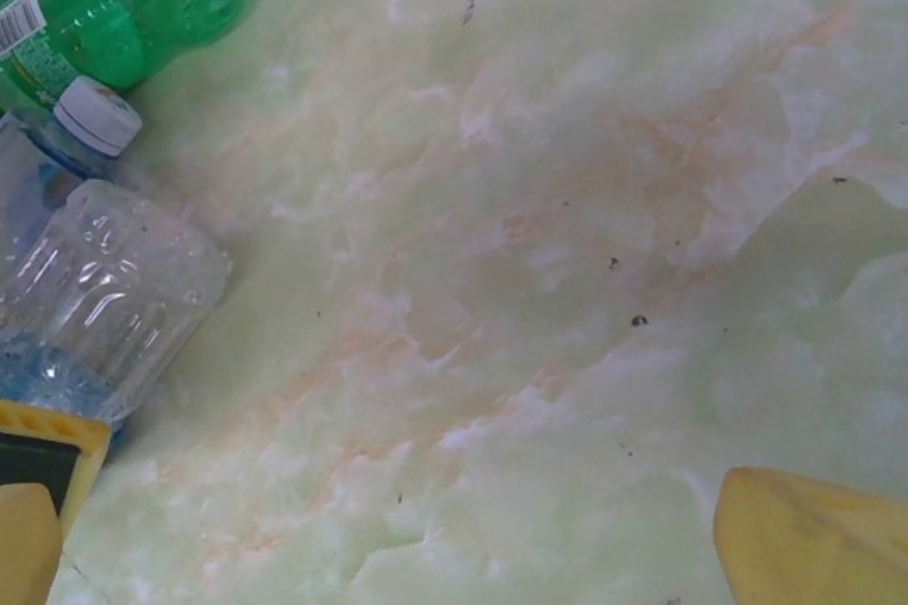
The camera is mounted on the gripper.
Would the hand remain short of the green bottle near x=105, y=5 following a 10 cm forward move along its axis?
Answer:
Yes
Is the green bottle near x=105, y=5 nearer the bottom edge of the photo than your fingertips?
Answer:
No
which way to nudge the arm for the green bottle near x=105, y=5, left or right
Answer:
left
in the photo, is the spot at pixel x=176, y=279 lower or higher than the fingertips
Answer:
Higher
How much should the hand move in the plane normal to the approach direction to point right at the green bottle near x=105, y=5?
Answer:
Left by 10.9 cm and up by 5.1 cm
